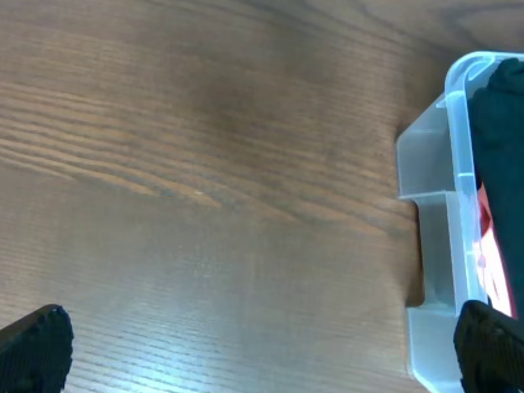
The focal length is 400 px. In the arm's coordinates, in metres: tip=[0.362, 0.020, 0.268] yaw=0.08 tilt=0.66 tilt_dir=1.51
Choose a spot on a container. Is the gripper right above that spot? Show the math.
Container: at (437, 182)
Spot straight below the gripper: (218, 279)
Error right in the picture ≈ 0.162 m
Error up in the picture ≈ 0.076 m
Picture right, in the arm's axes = (cos(yaw), sin(yaw)) = (cos(0.08), sin(0.08)) = (0.997, 0.080)
Picture up, in the arm's axes = (-sin(yaw), cos(yaw)) = (-0.080, 0.997)
Move = error right × picture right + error up × picture up = 0.162 × (0.997, 0.080) + 0.076 × (-0.080, 0.997) = (0.155, 0.089) m
New position = tip + move = (0.362, 0.020) + (0.155, 0.089) = (0.517, 0.109) m
Length of the move = √(0.155² + 0.089²) = 0.179 m
Lined up (within 0.02 m)? 0.179 ≥ 0.02, so no
